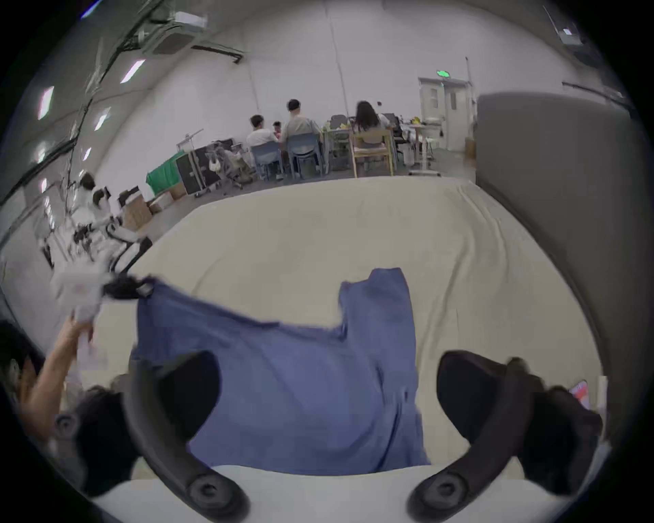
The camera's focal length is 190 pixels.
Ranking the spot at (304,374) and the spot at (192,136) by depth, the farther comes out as the spot at (192,136).
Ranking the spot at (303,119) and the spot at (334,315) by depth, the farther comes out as the spot at (303,119).
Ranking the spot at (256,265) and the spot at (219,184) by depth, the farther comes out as the spot at (219,184).
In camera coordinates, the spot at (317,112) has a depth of 4.38 meters.
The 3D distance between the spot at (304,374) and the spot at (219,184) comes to 6.27 meters.
